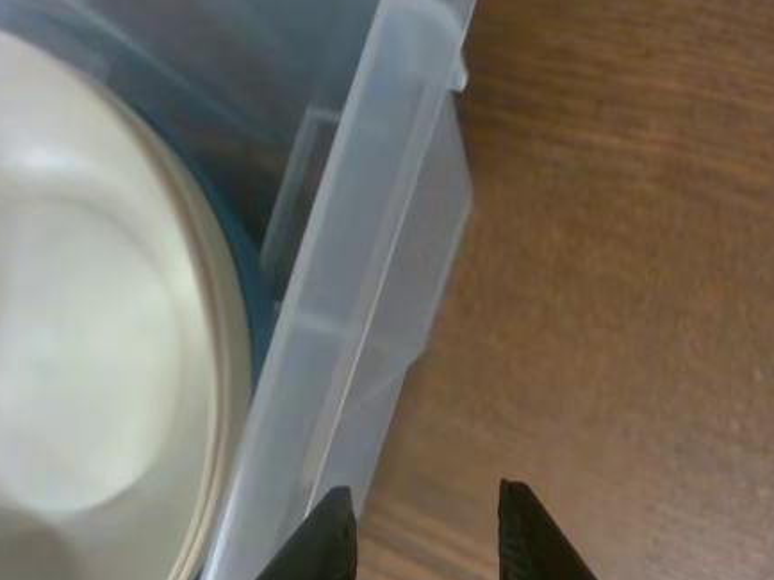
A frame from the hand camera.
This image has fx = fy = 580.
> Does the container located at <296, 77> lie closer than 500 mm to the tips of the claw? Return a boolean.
true
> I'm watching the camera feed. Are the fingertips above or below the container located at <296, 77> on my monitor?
below
